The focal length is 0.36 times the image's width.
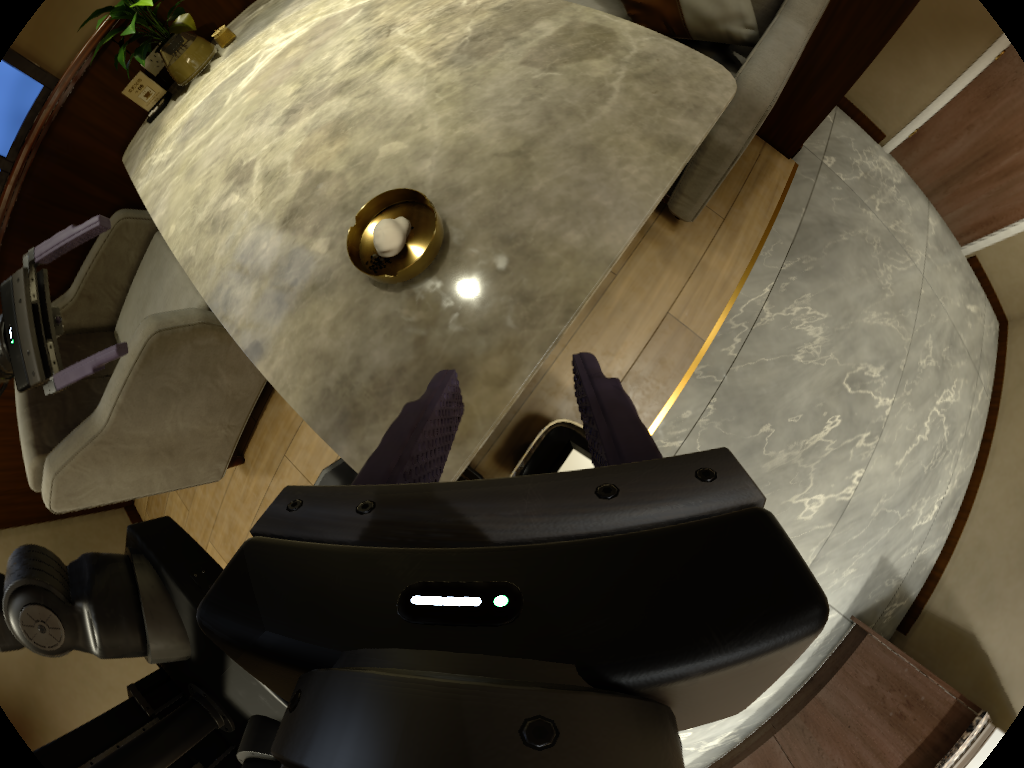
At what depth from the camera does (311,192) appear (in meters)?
0.387

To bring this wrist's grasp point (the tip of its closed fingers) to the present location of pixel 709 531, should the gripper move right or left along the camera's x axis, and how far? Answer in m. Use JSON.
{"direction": "right", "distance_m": 0.030}

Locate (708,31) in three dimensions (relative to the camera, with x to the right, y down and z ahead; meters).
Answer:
(0.504, -0.903, 0.517)

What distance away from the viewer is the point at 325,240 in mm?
378

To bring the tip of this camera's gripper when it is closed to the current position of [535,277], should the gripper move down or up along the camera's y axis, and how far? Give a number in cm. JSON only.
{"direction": "up", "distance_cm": 10.4}

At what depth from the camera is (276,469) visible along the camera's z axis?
1182 mm

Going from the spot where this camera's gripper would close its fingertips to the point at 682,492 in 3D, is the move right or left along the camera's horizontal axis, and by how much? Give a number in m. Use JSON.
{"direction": "right", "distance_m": 0.030}

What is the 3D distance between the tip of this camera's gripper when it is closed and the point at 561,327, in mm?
171

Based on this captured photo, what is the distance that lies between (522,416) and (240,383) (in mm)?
920

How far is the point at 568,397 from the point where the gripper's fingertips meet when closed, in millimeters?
909

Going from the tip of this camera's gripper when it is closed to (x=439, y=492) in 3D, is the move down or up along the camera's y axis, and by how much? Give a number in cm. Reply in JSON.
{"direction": "down", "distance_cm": 2.4}

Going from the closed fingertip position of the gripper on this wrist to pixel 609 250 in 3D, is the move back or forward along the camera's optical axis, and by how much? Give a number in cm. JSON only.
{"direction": "forward", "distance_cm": 15.5}

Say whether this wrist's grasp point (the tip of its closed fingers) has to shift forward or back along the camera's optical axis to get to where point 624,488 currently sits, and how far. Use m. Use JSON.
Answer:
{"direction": "back", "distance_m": 0.120}

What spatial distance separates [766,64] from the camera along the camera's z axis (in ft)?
1.312

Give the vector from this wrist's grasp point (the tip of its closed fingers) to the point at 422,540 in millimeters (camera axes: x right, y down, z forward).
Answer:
(-19, 29, -125)

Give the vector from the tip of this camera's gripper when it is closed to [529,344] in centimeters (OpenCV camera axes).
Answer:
(1.4, -3.7, 15.8)

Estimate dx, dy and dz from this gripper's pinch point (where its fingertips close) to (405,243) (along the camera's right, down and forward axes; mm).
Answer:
(-118, -152, 178)

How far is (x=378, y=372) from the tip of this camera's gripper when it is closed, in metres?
0.224

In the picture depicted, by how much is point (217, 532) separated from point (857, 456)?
108.58 inches

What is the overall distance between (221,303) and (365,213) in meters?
0.265
